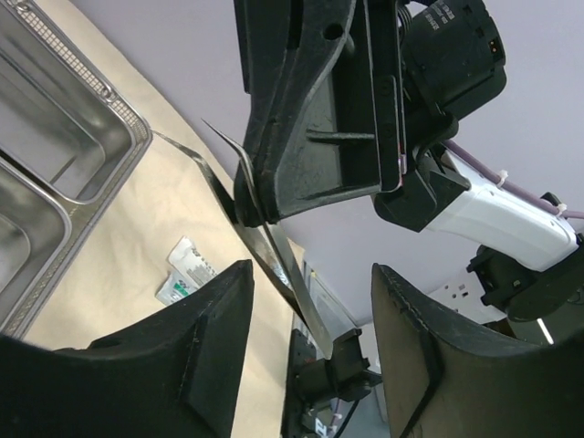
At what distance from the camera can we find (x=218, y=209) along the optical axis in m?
0.669

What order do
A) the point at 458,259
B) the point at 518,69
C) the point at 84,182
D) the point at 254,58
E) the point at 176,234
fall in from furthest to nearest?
the point at 458,259, the point at 518,69, the point at 176,234, the point at 84,182, the point at 254,58

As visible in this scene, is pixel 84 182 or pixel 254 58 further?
pixel 84 182

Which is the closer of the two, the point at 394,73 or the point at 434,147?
the point at 394,73

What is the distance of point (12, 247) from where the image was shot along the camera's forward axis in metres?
0.346

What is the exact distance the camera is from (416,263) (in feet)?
2.884

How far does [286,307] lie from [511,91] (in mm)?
534

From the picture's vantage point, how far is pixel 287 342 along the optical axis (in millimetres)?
666

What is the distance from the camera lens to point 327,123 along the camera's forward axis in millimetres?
154

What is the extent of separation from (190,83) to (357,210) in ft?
1.299

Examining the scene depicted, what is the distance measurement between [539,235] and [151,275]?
42.1 centimetres

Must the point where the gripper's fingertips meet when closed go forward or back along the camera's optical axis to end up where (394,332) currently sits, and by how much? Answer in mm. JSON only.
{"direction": "back", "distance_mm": 51}

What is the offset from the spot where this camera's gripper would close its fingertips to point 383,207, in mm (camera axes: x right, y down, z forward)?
(61, -27, 141)

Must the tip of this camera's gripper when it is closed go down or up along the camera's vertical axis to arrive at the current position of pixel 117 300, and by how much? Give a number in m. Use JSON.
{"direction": "down", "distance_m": 0.065}

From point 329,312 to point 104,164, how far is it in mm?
571

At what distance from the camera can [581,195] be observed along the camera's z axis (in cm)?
73.1

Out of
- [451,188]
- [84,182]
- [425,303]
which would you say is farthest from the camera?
[84,182]

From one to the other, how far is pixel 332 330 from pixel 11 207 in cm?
64.2

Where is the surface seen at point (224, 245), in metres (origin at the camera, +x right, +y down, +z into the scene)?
(-0.105, 0.043, 0.634)

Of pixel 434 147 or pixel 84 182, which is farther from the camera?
pixel 84 182

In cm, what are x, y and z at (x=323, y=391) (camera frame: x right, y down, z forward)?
(4.9, 26.2, 59.5)

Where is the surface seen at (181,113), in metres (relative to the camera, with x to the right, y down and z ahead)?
(-0.195, -0.186, 0.712)

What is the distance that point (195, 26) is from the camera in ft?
2.070

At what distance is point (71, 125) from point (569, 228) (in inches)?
21.74

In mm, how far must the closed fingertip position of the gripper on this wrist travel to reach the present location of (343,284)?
793

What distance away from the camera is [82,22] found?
1.958ft

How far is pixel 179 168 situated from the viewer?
629 millimetres
